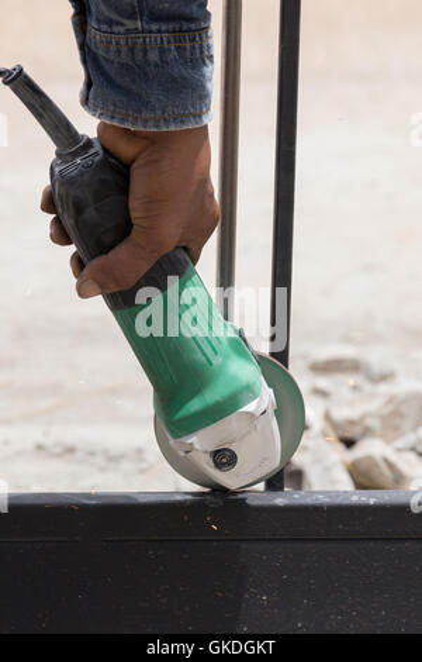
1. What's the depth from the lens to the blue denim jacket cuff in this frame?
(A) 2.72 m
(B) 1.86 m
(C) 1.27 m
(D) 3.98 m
C
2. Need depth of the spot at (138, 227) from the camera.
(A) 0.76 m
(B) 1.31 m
B
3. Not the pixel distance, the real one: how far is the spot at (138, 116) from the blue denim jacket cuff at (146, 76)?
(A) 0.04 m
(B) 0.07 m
A
